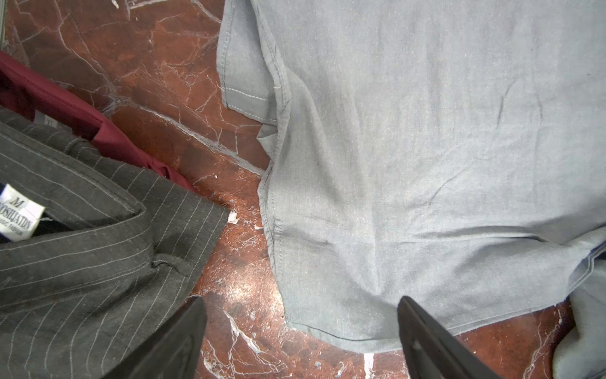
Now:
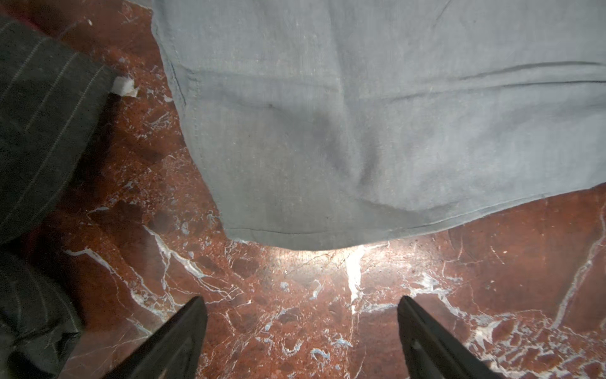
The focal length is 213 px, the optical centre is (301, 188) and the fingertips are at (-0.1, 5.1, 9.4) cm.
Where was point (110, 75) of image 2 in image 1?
[227, 215]
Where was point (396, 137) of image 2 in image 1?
[405, 267]
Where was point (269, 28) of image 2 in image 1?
[332, 200]
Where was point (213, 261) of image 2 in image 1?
[269, 341]
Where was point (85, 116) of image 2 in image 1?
[211, 244]
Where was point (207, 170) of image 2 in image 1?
[282, 283]
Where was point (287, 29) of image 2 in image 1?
[344, 203]
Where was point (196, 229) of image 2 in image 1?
[260, 316]
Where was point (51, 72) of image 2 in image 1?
[201, 221]
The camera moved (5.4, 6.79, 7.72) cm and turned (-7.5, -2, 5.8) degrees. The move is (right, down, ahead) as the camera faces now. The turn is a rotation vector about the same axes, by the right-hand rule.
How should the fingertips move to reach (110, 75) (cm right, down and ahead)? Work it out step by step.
Same point in image 1: (227, 215)
Lens distortion: small
Without the rotation = (227, 215) rotated by (7.5, 2, -5.8) degrees = (238, 194)
Parallax in x = 238 − 110 = 128 px
Pixels from centre = 238 − 301 = -63 px
Depth = (focal length × move right − pixels from centre × move ahead) / parallax = (213 × 5.4 − (-63) × 7.72) / 128 = (1150.2 − (-486.36)) / 128 = 1636.56 / 128 = 12.8 cm
Right of the camera ≈ -11.5 cm
Down from the camera ≈ -6.4 cm
From the fingertips = (right, down, depth) − fingertips = (-11.5, -6.4, 12.8) − (-0.1, 5.1, 9.4) = (-11.4, -11.5, 3.4) cm
Between the fingers? no
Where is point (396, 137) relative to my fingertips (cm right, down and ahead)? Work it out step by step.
Same point in image 1: (405, 267)
Lens distortion: small, but non-square pixels can throw off triangulation
Depth ≈ 14.4 cm
Right of the camera = (x − centre x) × depth / focal length = (396 − 301) × 14.4 / 213 = 6.4 cm
Down from the camera = (y − centre y) × depth / focal length = (137 − 188) × 14.4 / 213 = -3.4 cm
From the fingertips = (right, down, depth) − fingertips = (6.4, -3.4, 14.4) − (-0.1, 5.1, 9.4) = (6.5, -8.5, 5.0) cm
Between the fingers? no
